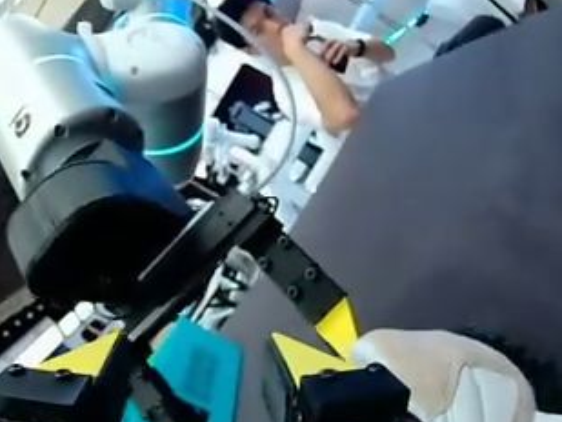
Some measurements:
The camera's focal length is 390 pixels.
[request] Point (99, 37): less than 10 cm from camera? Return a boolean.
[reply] false
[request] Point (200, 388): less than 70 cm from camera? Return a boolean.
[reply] true
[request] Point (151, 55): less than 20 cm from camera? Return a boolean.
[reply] false
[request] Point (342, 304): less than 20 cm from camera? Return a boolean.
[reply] true
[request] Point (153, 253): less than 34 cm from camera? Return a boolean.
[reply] true
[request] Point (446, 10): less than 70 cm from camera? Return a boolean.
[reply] false
